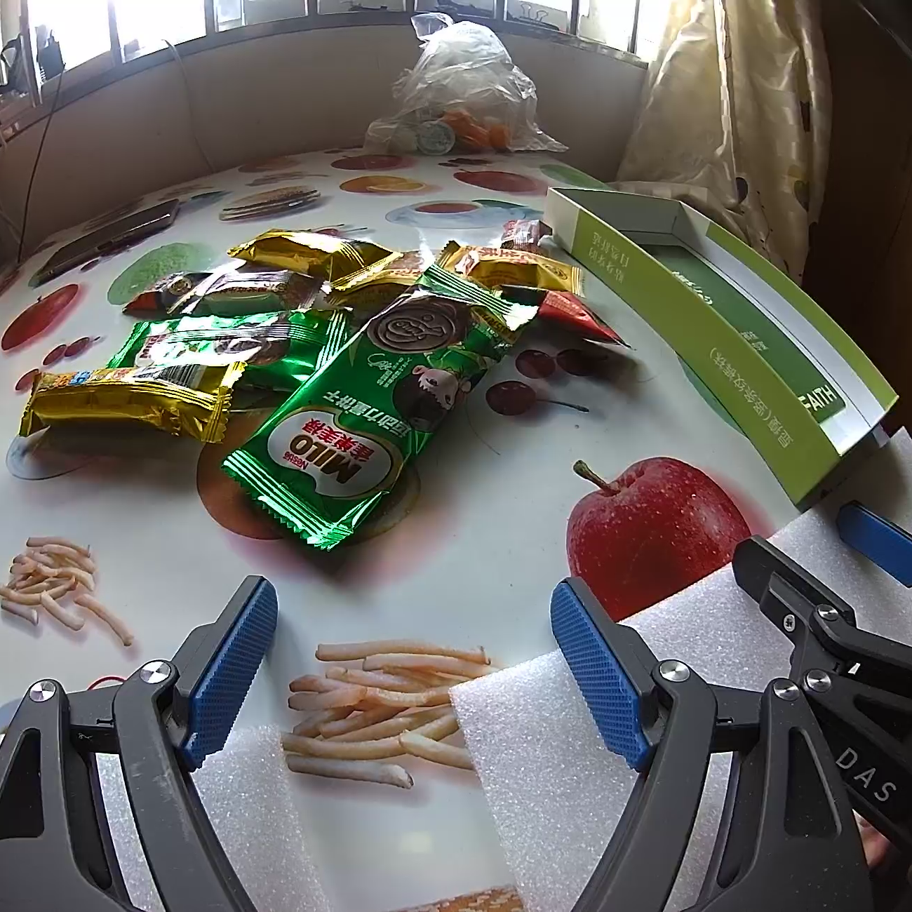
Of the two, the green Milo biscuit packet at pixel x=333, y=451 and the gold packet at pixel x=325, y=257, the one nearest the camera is the green Milo biscuit packet.
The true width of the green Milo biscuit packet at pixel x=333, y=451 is 45 mm.
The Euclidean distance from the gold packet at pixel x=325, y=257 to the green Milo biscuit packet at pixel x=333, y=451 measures 108 mm.
